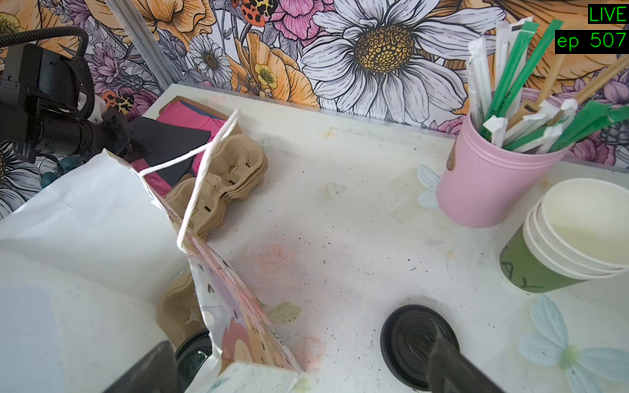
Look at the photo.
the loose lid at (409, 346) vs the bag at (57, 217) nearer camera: bag
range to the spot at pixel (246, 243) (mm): 452
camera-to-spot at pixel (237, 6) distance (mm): 525
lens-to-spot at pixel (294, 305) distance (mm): 389
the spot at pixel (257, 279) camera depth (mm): 417
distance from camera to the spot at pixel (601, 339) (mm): 324
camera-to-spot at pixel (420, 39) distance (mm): 433
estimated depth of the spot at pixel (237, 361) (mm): 145
